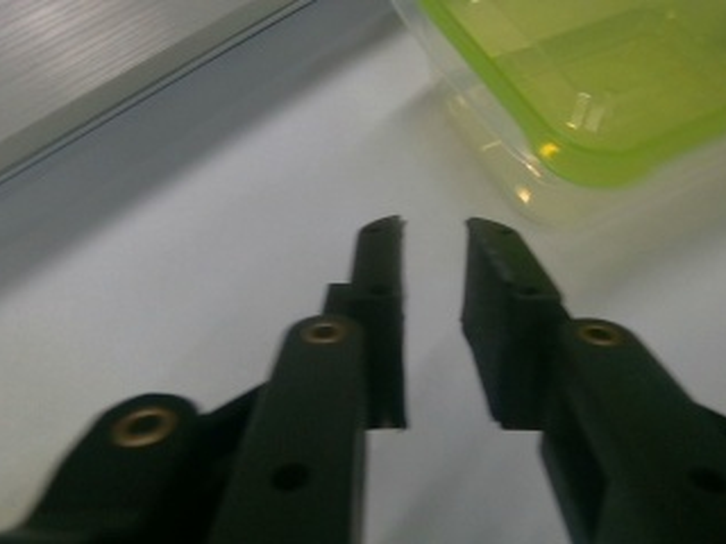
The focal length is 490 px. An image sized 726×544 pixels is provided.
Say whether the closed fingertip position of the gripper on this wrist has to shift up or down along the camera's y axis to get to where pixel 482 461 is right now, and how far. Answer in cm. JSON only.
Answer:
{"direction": "down", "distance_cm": 5.0}

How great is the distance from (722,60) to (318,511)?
24.3cm

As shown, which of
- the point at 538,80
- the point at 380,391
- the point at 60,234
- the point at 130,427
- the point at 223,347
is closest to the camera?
the point at 130,427

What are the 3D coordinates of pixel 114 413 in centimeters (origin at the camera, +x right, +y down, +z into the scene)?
(-3.2, 1.9, 6.7)

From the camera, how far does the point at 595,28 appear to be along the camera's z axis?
8.21 inches

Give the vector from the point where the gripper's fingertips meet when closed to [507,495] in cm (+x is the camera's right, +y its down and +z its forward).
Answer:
(2.0, 5.8, 1.9)

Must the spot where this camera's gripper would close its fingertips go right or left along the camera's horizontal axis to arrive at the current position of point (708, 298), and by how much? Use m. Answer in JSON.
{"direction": "right", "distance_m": 0.096}

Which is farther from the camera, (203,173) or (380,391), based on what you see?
(203,173)

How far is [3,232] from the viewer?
17.6 cm

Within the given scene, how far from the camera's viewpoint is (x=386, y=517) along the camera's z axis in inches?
5.06

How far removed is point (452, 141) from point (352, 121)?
0.130 ft

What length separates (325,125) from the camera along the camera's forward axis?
0.19 meters

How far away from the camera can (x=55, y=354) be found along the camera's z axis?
0.15 metres

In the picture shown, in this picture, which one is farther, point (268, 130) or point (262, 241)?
point (268, 130)

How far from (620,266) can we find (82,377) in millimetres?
172

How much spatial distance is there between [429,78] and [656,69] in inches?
3.76

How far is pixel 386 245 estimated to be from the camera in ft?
0.34

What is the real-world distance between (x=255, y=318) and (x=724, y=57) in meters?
0.22

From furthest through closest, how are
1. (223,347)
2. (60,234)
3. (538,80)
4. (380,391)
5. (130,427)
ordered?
(538,80)
(60,234)
(223,347)
(380,391)
(130,427)

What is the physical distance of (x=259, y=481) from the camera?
2.07 inches

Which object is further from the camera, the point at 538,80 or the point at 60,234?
the point at 538,80

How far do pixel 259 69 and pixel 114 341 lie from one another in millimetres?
123

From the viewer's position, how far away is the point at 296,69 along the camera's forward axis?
20.8 centimetres

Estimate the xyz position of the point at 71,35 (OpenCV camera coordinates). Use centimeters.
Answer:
(-11.2, -9.2, 19.8)

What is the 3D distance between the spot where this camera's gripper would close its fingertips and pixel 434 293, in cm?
4.8

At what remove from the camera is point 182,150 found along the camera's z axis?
189mm

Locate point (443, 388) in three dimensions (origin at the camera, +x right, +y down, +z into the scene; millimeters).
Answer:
(24, 34, 144)
